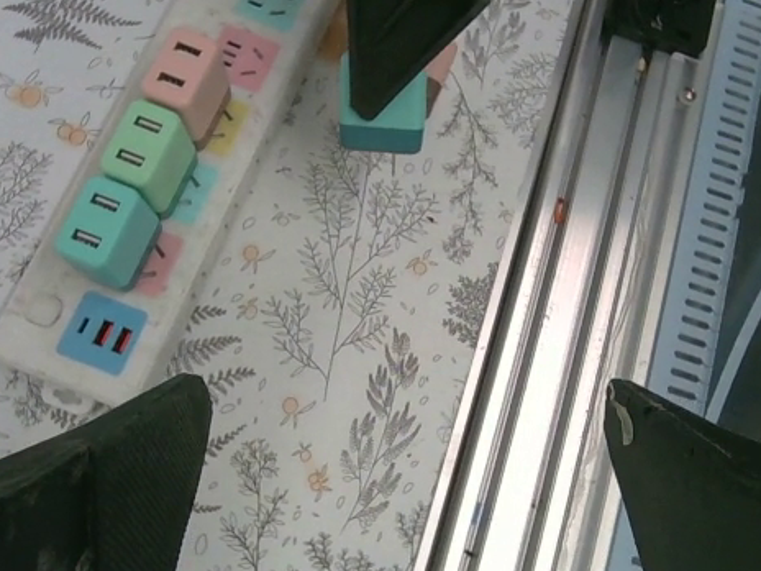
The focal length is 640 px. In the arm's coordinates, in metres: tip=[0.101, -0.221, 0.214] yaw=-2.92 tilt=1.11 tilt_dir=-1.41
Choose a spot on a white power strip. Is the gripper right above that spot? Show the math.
White power strip: at (31, 314)
Spot straight below the gripper: (364, 433)
Offset right in the picture ≈ -0.165 m
Offset up in the picture ≈ 0.055 m
Picture right, in the arm's axes = (cos(yaw), sin(yaw)) = (cos(-2.92), sin(-2.92)) = (-0.976, -0.220)
Picture up, in the arm's axes = (-sin(yaw), cos(yaw)) = (0.220, -0.976)
Move = offset right · picture right + offset up · picture up = -0.165 · (-0.976, -0.220) + 0.055 · (0.220, -0.976) = (0.173, -0.017) m
Target = tip + move = (0.101, -0.221) + (0.173, -0.017) = (0.274, -0.238) m
Distance to move = √(0.173² + (-0.017)²) = 0.174 m
Lined up (within 0.02 m)? 0.174 ≥ 0.02, so no
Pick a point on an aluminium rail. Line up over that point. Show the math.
Aluminium rail: at (537, 407)
Spot straight below the gripper: (364, 433)
Offset right in the picture ≈ 0.099 m
Offset up in the picture ≈ 0.016 m
Picture right, in the arm's axes = (cos(yaw), sin(yaw)) = (cos(-2.92), sin(-2.92)) = (-0.976, -0.220)
Picture up, in the arm's axes = (-sin(yaw), cos(yaw)) = (0.220, -0.976)
Move = offset right · picture right + offset up · picture up = 0.099 · (-0.976, -0.220) + 0.016 · (0.220, -0.976) = (-0.093, -0.037) m
Target = tip + move = (0.101, -0.221) + (-0.093, -0.037) = (0.008, -0.258) m
Distance to move = √((-0.093)² + (-0.037)²) = 0.100 m
Lined up to begin with (within 0.02 m)? 0.100 ≥ 0.02, so no
